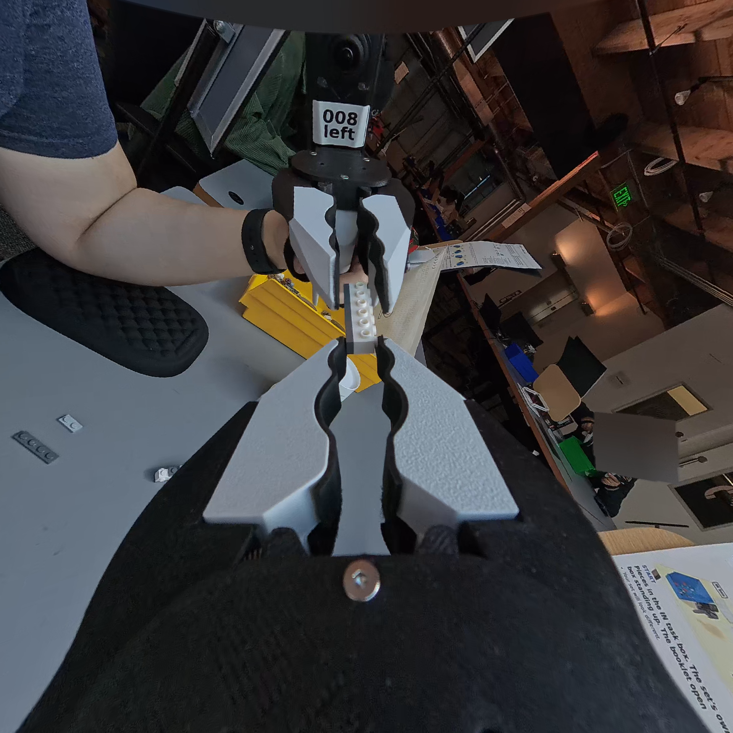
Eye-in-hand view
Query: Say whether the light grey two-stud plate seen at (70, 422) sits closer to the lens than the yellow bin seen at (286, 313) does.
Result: yes
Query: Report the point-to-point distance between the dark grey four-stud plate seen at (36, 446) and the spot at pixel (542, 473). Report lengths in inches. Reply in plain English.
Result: The distance from the dark grey four-stud plate seen at (36, 446) to the spot at pixel (542, 473) is 14.1 inches.
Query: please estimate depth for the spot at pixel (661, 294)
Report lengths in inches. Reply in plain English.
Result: The depth of the spot at pixel (661, 294) is 194.1 inches.
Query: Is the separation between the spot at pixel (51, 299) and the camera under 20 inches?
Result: yes
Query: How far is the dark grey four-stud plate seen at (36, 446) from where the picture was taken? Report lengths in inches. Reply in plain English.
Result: In this image, the depth of the dark grey four-stud plate seen at (36, 446) is roughly 9.8 inches.
